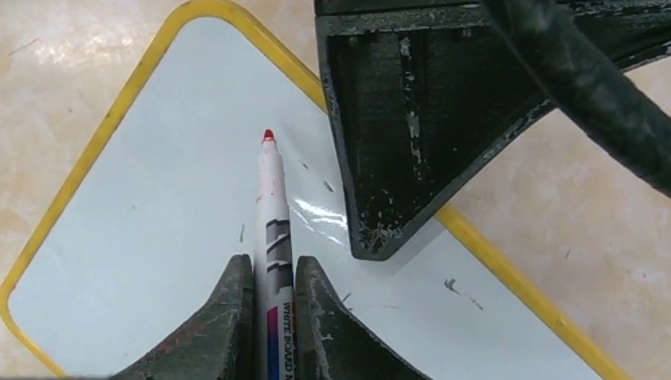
Query: Taking depth into account, what's the distance between the spot at pixel (234, 280) and the spot at pixel (551, 7)?
[A] 7.4 cm [B] 3.7 cm [C] 15.0 cm
Result: [A]
Query: What's the range from the camera to the spot at pixel (551, 7)?
[A] 5.3 cm [B] 11.6 cm [C] 7.8 cm
Result: [C]
Query: What's the front-to-back distance from the spot at pixel (234, 280) to the spot at pixel (47, 56), relative to the camera?
[A] 22.4 cm [B] 38.2 cm
Result: [A]
Query: When you look at this picture and think about how far things are from the camera, which would you say is nearer, the spot at pixel (466, 122) or the spot at pixel (56, 102)?
[A] the spot at pixel (466, 122) [B] the spot at pixel (56, 102)
Result: [A]
Query: Find the distance between the spot at pixel (382, 256) and the camera.
[A] 30.3 cm [B] 77.3 cm [C] 18.9 cm [D] 48.4 cm
Result: [C]
Query: What's the as-the-crow-flies distance from the spot at pixel (47, 56) to the spot at pixel (56, 102)?
[A] 9.1 cm [B] 1.7 cm [C] 5.2 cm [D] 2.9 cm
Result: [D]
